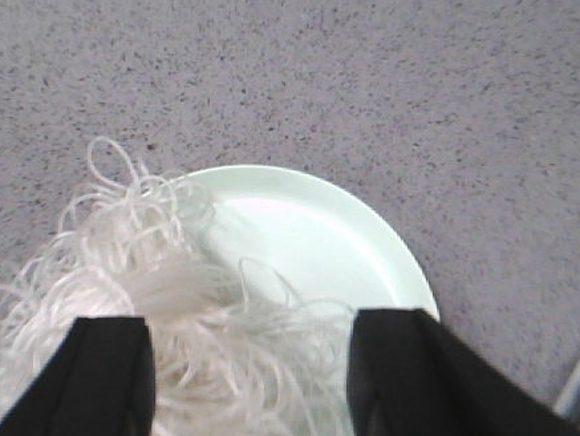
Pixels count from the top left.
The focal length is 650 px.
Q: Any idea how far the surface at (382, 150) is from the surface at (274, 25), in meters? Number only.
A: 0.110
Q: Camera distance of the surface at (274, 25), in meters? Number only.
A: 0.408
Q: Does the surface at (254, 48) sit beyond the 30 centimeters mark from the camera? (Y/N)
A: Y
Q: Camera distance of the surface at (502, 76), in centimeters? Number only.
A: 39.5
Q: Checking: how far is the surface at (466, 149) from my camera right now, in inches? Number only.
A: 14.7
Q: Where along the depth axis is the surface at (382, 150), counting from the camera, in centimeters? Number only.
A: 37.1
